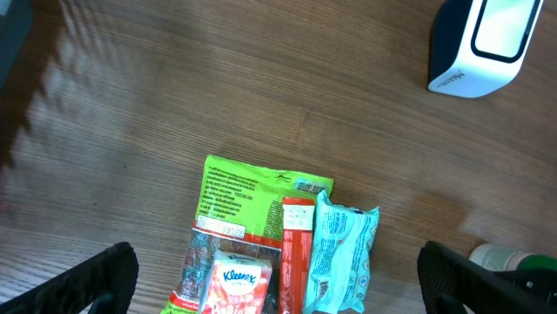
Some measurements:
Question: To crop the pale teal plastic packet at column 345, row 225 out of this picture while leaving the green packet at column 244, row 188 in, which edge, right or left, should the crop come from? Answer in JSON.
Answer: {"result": "right"}

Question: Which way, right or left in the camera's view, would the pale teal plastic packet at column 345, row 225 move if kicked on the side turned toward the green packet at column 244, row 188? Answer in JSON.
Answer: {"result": "right"}

